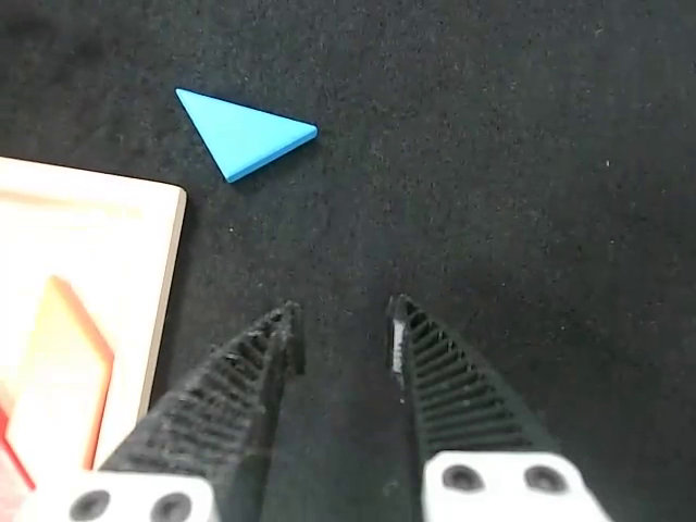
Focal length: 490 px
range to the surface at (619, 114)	180 mm
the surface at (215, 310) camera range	161 mm
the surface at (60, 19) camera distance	171 mm
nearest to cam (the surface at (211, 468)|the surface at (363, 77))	the surface at (211, 468)
